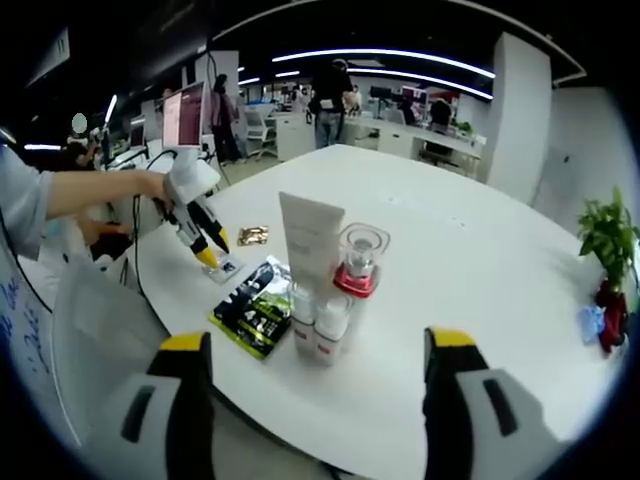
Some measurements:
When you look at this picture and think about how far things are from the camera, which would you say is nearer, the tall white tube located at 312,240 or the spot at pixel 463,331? The tall white tube located at 312,240 is closer.
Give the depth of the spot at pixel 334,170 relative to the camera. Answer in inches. 29.7 inches.
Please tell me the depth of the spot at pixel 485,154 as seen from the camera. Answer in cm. About 185.2 centimetres from the camera.
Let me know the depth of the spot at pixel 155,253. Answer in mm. About 379 millimetres from the camera.
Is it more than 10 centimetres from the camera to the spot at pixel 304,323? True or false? True.
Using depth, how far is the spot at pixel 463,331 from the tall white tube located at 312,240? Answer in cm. They're about 27.4 centimetres apart.
